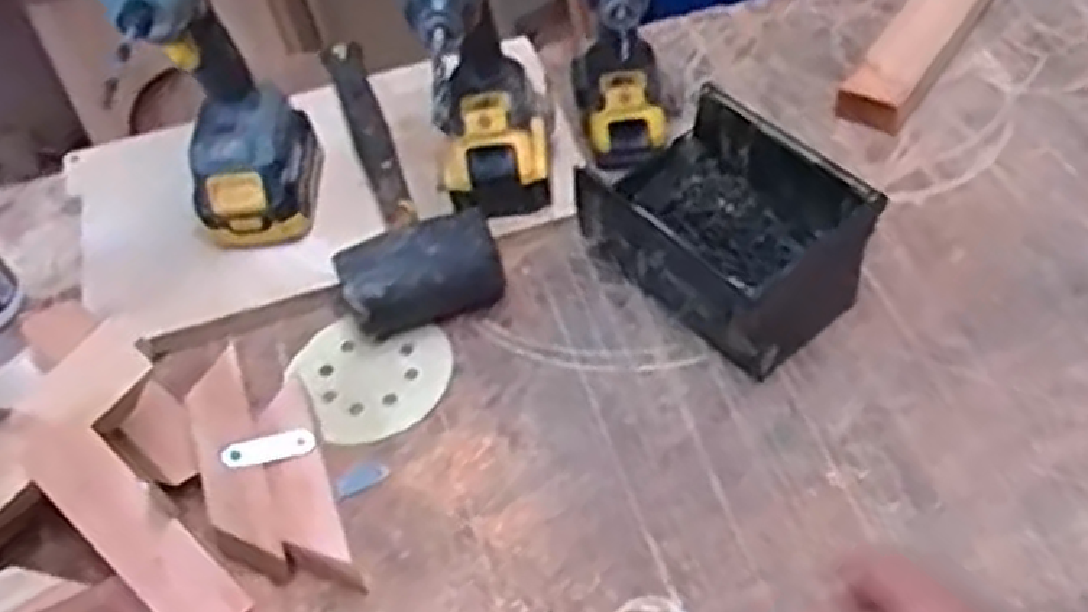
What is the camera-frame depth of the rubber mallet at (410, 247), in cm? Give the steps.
Opposite edges: (349, 43), (434, 323)
Actual size across the view ≈ 24.1 cm
Size in pixels = √((434 - 349)² + (323 - 43)²) = 293 px
Focal length ≈ 1030 px
Depth = focal length × actual size / size in pixels = 1030 × 24.1 / 293 = 84.7 cm
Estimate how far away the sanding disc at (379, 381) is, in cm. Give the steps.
Opposite edges: (285, 374), (452, 374)
Actual size across the view ≈ 12.4 cm
Size in pixels = 452 - 285 = 167 px
Depth = focal length × actual size / size in pixels = 1030 × 12.4 / 167 = 76.5 cm
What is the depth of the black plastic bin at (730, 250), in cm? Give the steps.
Opposite edges: (581, 167), (805, 344)
Actual size across the view ≈ 21.3 cm
Size in pixels = √((805 - 581)² + (344 - 167)²) = 285 px
Depth = focal length × actual size / size in pixels = 1030 × 21.3 / 285 = 77.0 cm
